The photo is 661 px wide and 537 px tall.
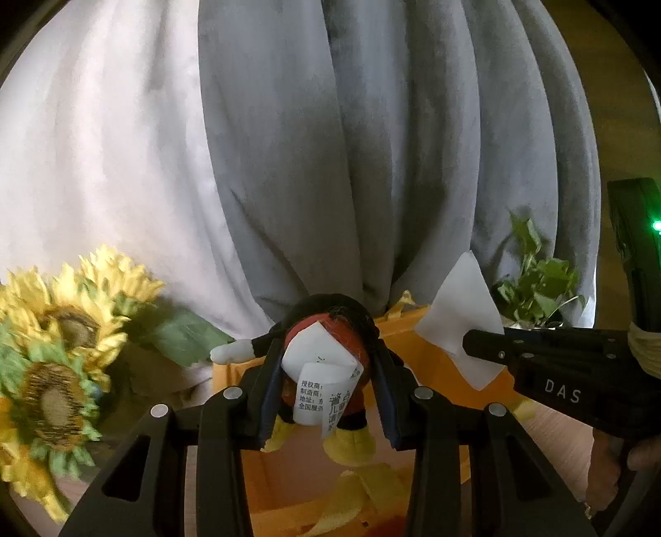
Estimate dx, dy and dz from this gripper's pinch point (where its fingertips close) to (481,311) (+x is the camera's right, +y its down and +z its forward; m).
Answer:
(0.108, -0.013, 0.025)

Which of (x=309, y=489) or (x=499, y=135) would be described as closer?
(x=309, y=489)

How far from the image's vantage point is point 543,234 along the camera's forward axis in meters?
0.316

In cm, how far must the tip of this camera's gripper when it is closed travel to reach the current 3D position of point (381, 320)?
18.3

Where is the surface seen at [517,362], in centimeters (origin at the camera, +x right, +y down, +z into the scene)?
(9.6, 4.1, 9.8)

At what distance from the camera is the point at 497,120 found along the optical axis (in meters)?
0.272

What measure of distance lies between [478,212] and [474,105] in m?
0.188

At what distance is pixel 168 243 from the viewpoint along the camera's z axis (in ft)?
0.694

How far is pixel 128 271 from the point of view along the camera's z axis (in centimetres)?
15.1

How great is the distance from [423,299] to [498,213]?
0.637 ft

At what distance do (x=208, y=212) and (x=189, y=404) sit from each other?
268 millimetres

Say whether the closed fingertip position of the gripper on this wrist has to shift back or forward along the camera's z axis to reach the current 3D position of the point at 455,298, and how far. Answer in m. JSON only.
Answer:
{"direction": "forward", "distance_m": 0.032}

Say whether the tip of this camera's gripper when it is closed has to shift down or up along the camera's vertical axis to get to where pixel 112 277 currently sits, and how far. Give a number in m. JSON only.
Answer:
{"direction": "up", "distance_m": 0.037}

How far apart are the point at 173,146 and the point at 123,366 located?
21.7cm

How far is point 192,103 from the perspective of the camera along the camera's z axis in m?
0.221

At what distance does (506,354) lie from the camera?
114 mm

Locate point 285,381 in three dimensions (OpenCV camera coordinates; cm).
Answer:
(-1.8, 4.2, 9.9)

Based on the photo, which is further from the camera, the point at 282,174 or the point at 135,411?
the point at 282,174

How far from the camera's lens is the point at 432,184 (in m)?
0.282

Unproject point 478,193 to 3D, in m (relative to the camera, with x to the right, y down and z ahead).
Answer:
(0.242, -0.142, 0.346)

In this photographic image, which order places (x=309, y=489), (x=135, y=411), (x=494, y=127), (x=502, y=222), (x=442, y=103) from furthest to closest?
(x=502, y=222) > (x=494, y=127) > (x=442, y=103) > (x=309, y=489) > (x=135, y=411)

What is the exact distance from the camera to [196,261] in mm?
235

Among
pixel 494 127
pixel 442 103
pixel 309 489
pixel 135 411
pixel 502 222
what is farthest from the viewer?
pixel 502 222

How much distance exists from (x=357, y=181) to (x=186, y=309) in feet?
0.770

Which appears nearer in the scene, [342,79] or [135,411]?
[135,411]

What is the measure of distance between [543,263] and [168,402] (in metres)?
0.567

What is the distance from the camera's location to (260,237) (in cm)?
30.9
